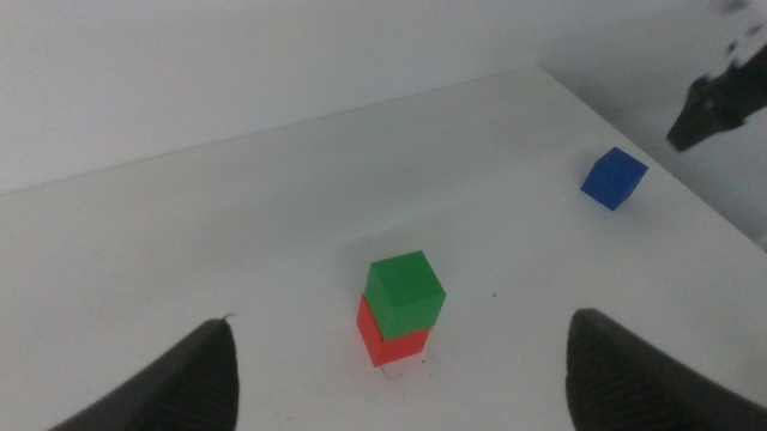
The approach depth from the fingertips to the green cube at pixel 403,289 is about 11.9 in.
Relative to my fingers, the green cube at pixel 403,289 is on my right.
